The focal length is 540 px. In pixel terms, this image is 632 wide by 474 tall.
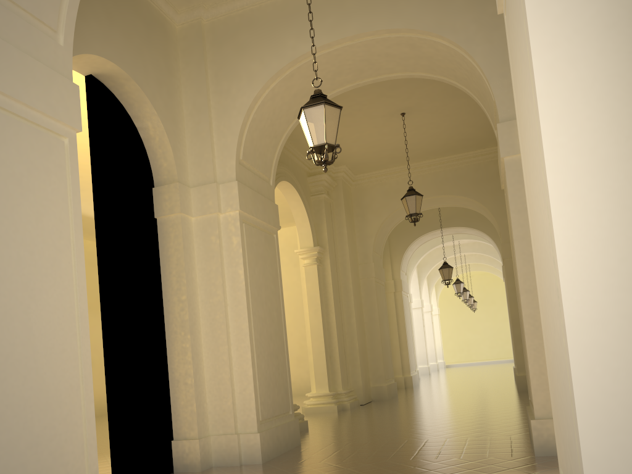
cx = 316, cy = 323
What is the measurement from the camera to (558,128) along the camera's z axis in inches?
86.3

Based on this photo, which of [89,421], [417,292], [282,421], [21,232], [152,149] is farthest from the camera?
[417,292]

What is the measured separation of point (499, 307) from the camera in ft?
131

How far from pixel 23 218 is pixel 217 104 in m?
4.51

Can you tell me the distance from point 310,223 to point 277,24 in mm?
6629

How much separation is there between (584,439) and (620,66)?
147cm

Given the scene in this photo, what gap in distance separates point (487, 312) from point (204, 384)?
3550cm

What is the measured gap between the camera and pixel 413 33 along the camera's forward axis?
281 inches

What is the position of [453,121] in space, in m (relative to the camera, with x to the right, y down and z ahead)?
(3.21, -4.73, 12.65)

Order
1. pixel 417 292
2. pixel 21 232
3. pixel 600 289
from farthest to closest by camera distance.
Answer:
1. pixel 417 292
2. pixel 21 232
3. pixel 600 289

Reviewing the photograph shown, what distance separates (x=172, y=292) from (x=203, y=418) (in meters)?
1.82

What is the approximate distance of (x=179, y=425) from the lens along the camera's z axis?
24.5ft

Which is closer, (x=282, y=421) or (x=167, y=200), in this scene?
(x=167, y=200)

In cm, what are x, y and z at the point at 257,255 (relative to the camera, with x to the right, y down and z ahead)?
(-89, -103, 815)

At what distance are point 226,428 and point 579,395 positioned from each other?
6.01 meters

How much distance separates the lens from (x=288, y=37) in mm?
7548

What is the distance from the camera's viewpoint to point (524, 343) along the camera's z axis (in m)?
6.99

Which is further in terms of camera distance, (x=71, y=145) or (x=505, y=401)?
(x=505, y=401)

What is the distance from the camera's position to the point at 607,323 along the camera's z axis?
6.93 feet

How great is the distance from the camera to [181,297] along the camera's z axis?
7.52 meters

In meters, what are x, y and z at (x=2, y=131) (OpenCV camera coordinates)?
(-2.35, -1.43, 4.05)

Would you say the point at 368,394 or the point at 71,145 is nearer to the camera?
the point at 71,145

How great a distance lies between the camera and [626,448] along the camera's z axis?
2.08 m
